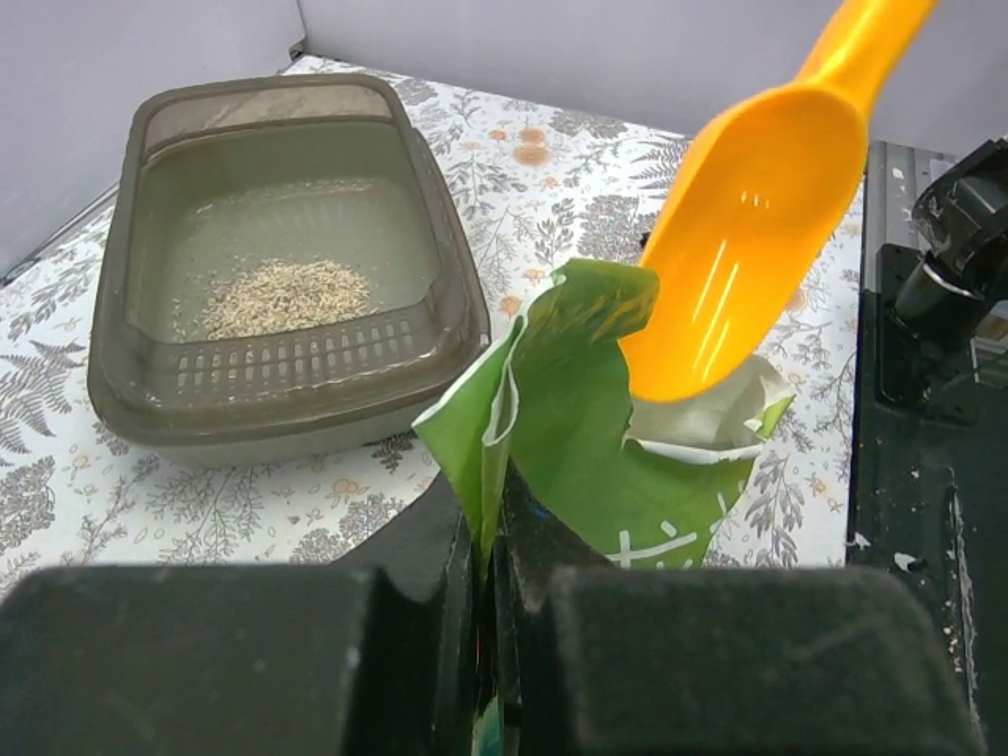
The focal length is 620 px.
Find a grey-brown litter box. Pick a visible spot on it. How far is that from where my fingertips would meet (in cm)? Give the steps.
Where the fingertips would meet: pixel (485, 458), depth: about 14.9 cm
Grey-brown litter box: pixel (300, 172), depth: about 61.3 cm
Ahead = object depth - fingertip depth = 61.3 - 14.9 = 46.4 cm
Right of the fingertips: about -18.9 cm
Down from the fingertips: about -22.8 cm
Straight-line distance = sqrt(ahead^2 + right^2 + down^2) = sqrt(46.4^2 + (-18.9)^2 + (-22.8)^2) = 55.0 cm
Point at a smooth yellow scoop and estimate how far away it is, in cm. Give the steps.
Location: (767, 180)
Edge pixels: (695, 141), (833, 227)
Size in the image = sqrt((833 - 695)^2 + (227 - 141)^2) = 163 px
Real size: about 5.9 cm
Depth = focal length * real size / size in the image = 620 * 5.9 / 163 = 22.4 cm
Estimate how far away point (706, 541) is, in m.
0.222
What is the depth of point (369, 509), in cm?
41.0
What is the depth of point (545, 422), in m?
0.168
